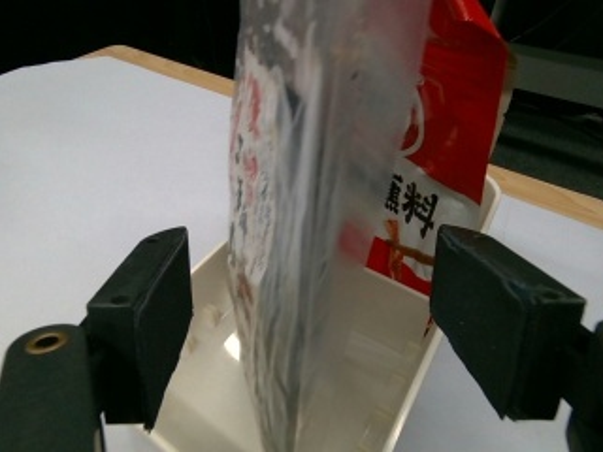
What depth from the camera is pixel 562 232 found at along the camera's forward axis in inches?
14.68

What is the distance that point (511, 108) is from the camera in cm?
194.5

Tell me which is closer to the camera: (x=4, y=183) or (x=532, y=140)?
(x=4, y=183)

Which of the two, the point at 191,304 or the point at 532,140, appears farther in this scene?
the point at 532,140

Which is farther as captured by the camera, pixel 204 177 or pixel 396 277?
pixel 204 177

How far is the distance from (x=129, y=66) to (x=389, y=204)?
0.53 metres

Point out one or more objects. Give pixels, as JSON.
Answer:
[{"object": "bag", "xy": [321, 189]}]

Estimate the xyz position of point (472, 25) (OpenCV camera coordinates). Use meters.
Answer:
(0.059, -0.070, 0.146)

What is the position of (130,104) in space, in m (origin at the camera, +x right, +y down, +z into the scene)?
(-0.223, -0.159, 0.522)

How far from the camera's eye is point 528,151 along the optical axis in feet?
5.56

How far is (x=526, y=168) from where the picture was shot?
63.35 inches

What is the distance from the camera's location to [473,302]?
0.08 m

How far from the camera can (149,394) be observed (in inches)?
2.75

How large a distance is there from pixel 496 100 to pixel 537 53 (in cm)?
163.9

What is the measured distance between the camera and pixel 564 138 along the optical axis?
1772 millimetres

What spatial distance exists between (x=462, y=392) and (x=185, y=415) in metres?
0.17

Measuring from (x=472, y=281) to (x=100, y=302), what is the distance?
0.07m

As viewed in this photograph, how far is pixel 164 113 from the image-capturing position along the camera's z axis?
50.5 centimetres
